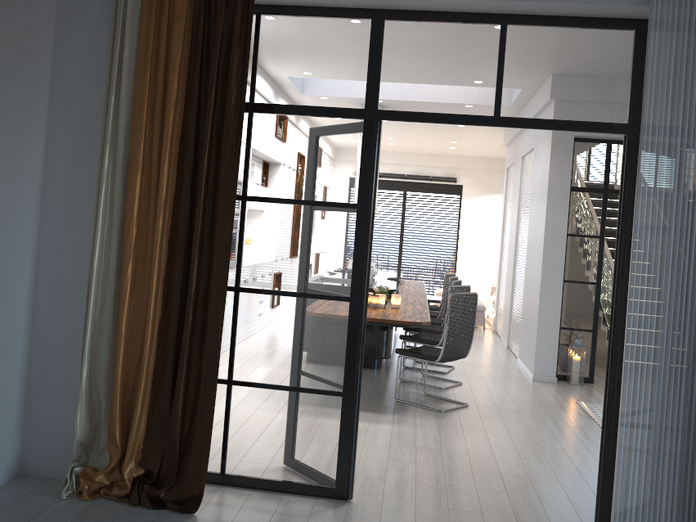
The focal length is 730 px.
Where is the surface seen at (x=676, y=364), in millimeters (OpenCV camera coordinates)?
(1600, 501, 3612)

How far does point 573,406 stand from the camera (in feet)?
22.8

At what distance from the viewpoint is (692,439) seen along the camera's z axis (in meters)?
3.59

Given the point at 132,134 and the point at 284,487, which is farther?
the point at 284,487

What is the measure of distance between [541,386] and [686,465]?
13.7ft

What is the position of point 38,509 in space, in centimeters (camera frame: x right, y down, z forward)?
(-151, 121, 356)

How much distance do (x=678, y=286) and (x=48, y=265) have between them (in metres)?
3.27

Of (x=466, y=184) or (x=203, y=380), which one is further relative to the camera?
(x=466, y=184)

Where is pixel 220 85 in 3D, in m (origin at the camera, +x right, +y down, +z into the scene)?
(-0.67, -0.91, 3.73)

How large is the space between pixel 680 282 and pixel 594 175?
478cm

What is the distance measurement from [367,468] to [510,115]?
2326mm

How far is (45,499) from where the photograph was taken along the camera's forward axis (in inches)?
145

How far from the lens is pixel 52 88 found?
390 cm

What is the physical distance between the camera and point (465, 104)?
391 centimetres

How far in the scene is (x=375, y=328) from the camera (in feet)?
25.5

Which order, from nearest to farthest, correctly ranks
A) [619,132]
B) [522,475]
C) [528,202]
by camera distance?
[619,132] < [522,475] < [528,202]

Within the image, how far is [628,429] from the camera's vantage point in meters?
3.62

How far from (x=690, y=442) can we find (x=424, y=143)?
11469 millimetres

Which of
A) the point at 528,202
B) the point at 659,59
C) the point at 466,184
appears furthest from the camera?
the point at 466,184

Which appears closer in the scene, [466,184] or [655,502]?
[655,502]

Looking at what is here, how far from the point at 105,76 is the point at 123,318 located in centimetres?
132

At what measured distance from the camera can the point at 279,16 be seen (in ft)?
13.1

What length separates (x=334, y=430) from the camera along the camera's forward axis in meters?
4.04
